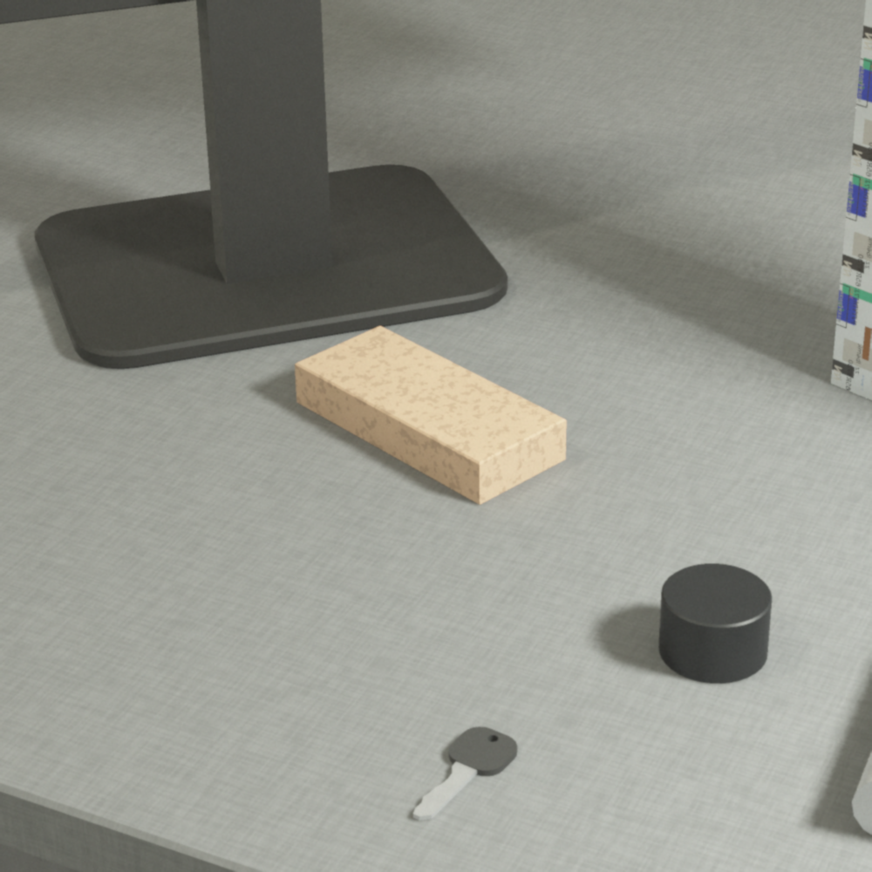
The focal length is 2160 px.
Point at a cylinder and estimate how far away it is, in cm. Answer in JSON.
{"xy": [714, 623], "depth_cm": 80.1}
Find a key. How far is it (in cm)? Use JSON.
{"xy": [469, 764], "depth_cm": 77.2}
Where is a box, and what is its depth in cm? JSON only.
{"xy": [432, 413], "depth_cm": 94.7}
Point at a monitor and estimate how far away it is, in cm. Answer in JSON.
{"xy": [263, 216], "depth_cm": 107.1}
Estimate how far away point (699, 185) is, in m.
1.199
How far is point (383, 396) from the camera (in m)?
0.961
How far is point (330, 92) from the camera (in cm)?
132.3
